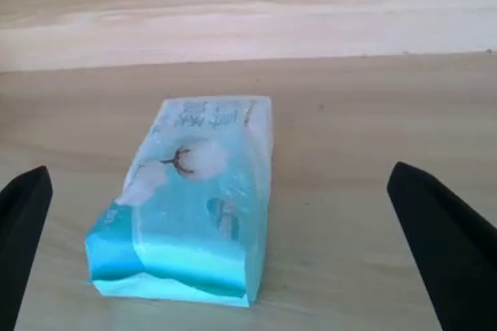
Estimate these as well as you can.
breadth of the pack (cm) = 10.3
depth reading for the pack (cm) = 28.7
